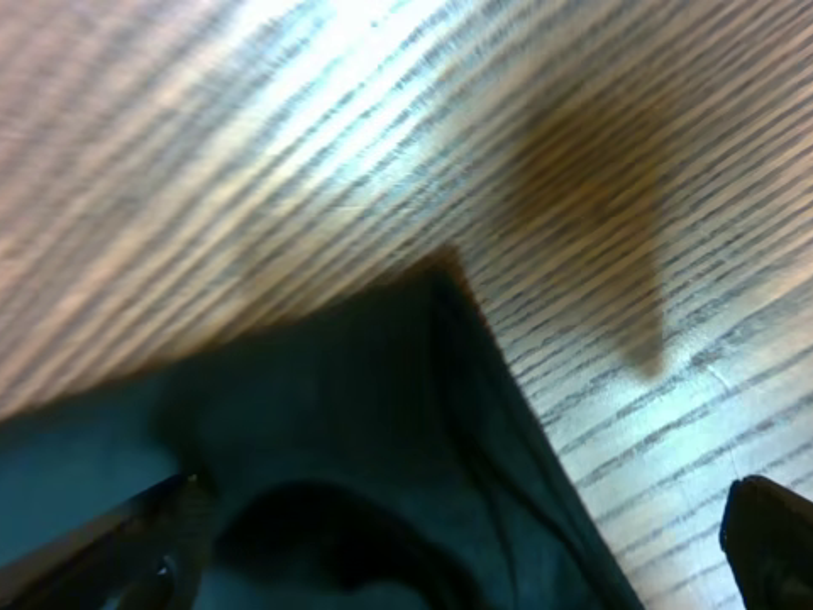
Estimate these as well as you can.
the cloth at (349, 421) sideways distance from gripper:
Left: 27 mm
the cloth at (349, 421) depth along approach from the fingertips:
30 mm
